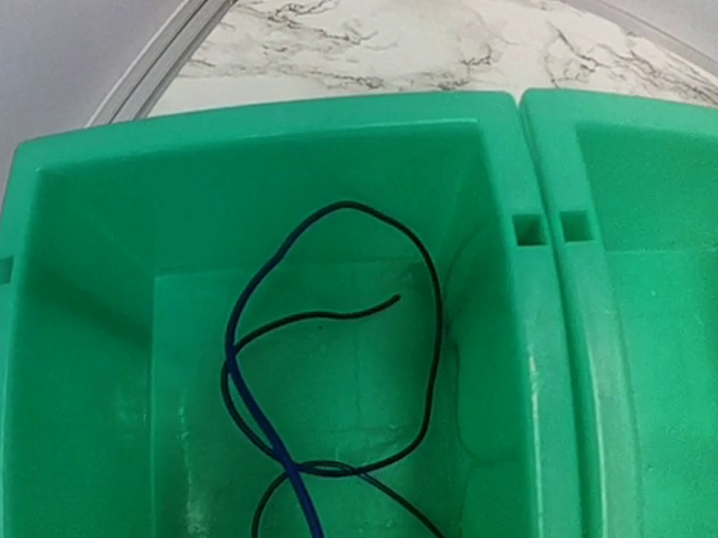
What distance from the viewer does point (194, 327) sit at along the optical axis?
168mm

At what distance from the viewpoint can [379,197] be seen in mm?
130

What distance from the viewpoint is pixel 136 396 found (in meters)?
0.15

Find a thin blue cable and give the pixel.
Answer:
[284,462]

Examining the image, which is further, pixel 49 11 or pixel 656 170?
pixel 49 11

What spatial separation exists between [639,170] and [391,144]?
69 millimetres

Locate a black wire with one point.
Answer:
[439,324]

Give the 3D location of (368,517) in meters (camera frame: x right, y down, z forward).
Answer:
(0.004, 0.077, 0.147)

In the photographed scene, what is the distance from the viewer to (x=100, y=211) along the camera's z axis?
12.4 centimetres

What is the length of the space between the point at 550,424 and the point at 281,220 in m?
0.09

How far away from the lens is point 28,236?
99 millimetres

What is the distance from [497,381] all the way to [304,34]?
182 mm

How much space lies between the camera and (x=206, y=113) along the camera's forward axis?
0.11 m

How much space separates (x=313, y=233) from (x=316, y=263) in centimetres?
2.5

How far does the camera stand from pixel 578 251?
0.09m

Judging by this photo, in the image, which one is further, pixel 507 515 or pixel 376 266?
pixel 376 266

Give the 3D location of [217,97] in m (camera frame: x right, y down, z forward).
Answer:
(-0.059, -0.074, 0.207)

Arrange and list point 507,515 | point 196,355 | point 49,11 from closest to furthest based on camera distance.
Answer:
point 507,515 → point 196,355 → point 49,11

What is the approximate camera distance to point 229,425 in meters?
0.16
